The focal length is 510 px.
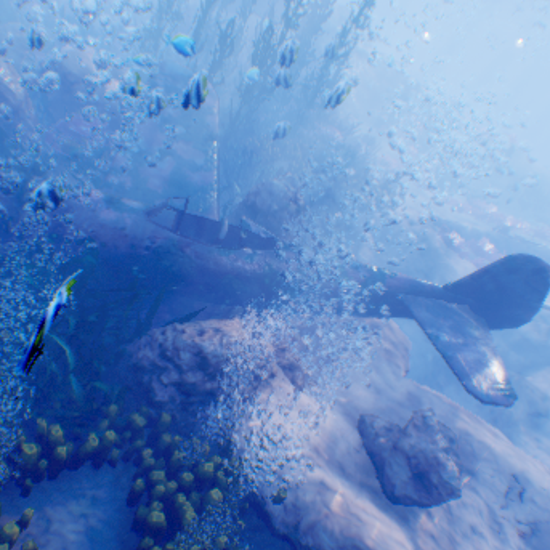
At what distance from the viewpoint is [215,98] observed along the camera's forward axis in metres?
13.8

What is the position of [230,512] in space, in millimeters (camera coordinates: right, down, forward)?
(-560, 2935, 6218)

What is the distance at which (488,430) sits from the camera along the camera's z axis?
948cm

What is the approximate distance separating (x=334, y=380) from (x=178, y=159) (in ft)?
21.1

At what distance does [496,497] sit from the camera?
27.4ft

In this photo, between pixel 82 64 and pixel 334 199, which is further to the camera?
pixel 334 199

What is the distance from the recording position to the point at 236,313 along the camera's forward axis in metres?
8.79

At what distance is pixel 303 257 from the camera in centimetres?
936

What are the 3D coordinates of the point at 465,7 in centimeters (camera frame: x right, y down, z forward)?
(2747, -3853, 7615)

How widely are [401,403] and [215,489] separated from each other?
4.35m

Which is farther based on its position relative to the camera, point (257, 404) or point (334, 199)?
point (334, 199)

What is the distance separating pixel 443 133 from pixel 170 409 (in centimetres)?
3186

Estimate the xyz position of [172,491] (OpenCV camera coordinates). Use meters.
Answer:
(-1.21, 2.55, 5.91)

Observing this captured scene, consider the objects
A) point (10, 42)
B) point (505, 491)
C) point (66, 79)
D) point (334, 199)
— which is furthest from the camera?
point (334, 199)

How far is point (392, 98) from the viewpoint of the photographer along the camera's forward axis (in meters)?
29.9

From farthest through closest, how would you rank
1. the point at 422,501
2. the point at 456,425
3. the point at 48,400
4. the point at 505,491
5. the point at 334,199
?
the point at 334,199
the point at 456,425
the point at 505,491
the point at 422,501
the point at 48,400

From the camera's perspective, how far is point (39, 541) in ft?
17.3

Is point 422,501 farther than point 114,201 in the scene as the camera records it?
No

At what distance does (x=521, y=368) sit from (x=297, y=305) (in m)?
11.4

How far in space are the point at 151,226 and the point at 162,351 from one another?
268 centimetres

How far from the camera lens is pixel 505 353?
17.3 m

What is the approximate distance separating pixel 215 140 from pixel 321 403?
24.6 feet

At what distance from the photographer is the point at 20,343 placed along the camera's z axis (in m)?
6.18
